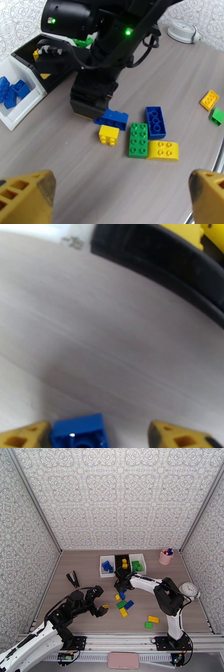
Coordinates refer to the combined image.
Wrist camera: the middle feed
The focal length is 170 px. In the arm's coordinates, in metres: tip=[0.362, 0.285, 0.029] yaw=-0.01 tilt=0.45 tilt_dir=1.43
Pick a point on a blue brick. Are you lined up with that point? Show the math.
Blue brick: pixel (81, 443)
Where the gripper would land: (105, 429)
Error right in the picture ≈ -0.015 m
Error up in the picture ≈ -0.008 m
Picture right, in the arm's axes = (cos(yaw), sin(yaw)) = (cos(-0.01), sin(-0.01)) = (1.000, -0.010)
Picture up, in the arm's axes = (-sin(yaw), cos(yaw)) = (0.010, 1.000)
Move = error right × picture right + error up × picture up = -0.015 × (1.000, -0.010) + (-0.008) × (0.010, 1.000) = (-0.015, -0.008) m
New position = tip + move = (0.362, 0.285) + (-0.015, -0.008) = (0.347, 0.277) m
Distance to move = √((-0.015)² + (-0.008)²) = 0.017 m
Lined up (within 0.02 m)? 0.017 < 0.02, so yes
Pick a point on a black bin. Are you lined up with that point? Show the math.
Black bin: pixel (184, 266)
Where the gripper would land: (105, 429)
Error right in the picture ≈ 0.036 m
Error up in the picture ≈ 0.086 m
Picture right, in the arm's axes = (cos(yaw), sin(yaw)) = (cos(-0.01), sin(-0.01)) = (1.000, -0.010)
Picture up, in the arm's axes = (-sin(yaw), cos(yaw)) = (0.010, 1.000)
Move = error right × picture right + error up × picture up = 0.036 × (1.000, -0.010) + 0.086 × (0.010, 1.000) = (0.037, 0.086) m
New position = tip + move = (0.362, 0.285) + (0.037, 0.086) = (0.399, 0.371) m
Distance to move = √(0.037² + 0.086²) = 0.094 m
Lined up (within 0.02 m)? 0.094 ≥ 0.02, so no
